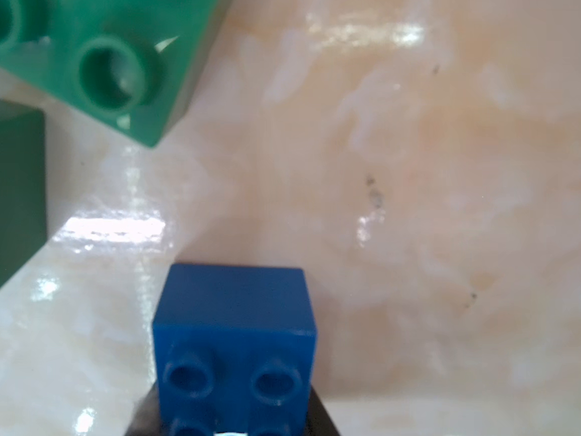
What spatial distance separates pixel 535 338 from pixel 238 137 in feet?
0.281

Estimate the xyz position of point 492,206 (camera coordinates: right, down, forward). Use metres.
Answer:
(0.040, -0.002, 0.080)

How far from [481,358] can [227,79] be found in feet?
0.295

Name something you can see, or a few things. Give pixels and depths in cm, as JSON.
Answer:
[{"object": "small dark blue brick", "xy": [236, 331], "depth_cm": 6.2}]

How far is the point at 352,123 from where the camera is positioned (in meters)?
0.069

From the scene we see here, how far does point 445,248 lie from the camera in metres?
0.083

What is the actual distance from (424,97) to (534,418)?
0.092 meters

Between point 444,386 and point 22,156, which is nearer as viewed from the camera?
point 22,156

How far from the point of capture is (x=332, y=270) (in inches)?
3.27

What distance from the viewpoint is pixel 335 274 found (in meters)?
0.084

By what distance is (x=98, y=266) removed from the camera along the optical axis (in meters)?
0.076

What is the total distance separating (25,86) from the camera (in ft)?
0.189

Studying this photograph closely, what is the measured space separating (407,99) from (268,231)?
36mm

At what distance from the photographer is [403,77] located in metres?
0.067

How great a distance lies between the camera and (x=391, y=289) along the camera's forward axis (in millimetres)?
87

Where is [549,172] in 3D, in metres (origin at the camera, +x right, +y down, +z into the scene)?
(0.049, -0.008, 0.078)

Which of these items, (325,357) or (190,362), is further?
(325,357)

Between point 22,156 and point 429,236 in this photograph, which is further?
point 429,236
